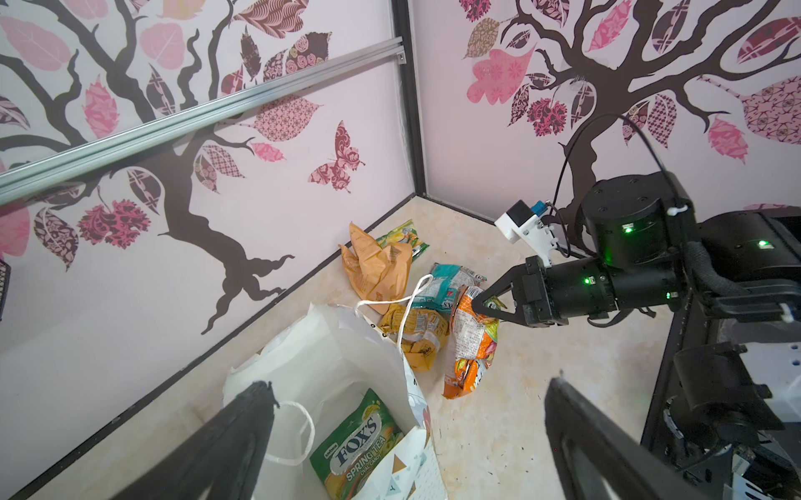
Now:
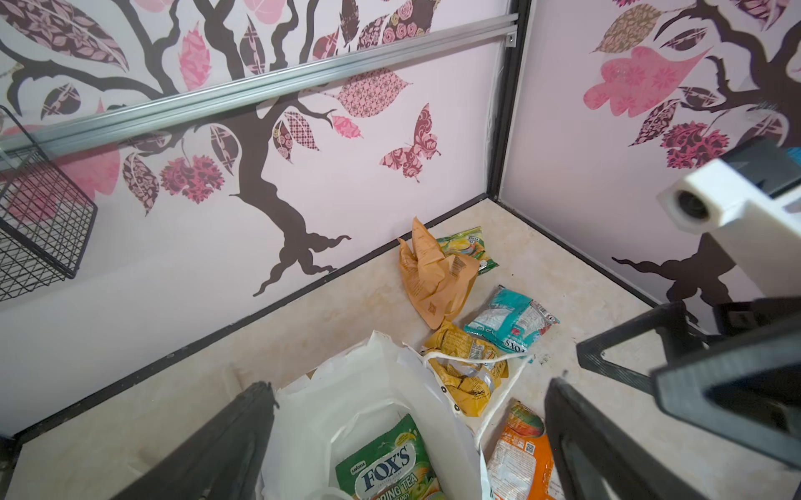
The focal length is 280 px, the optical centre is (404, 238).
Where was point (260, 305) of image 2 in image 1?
[211, 342]
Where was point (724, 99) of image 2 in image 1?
[554, 78]
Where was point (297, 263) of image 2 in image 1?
[243, 291]
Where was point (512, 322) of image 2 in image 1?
[446, 287]
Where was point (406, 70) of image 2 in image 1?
[315, 94]
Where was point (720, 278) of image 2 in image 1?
hidden
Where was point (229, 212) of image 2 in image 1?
[159, 252]
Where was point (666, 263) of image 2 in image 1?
[557, 212]
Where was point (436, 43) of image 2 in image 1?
[337, 67]
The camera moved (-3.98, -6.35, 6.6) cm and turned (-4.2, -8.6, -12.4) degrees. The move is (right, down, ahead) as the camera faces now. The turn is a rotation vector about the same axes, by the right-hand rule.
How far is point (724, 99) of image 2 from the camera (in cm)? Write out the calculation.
In image 1: (554, 78)
Lens distortion: small, but non-square pixels can throw off triangulation
Depth by eye: about 42.6 cm
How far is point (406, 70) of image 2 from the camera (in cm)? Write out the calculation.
In image 1: (315, 94)
Lens distortion: small, but non-square pixels can throw off triangulation
Depth by eye: about 58.8 cm
